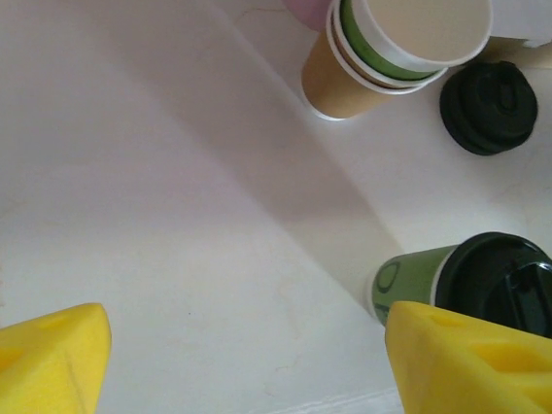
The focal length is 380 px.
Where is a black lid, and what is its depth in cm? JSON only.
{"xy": [488, 102], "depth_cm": 34.2}
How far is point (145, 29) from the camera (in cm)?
32.1
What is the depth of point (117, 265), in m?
0.281
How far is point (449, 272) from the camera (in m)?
0.220
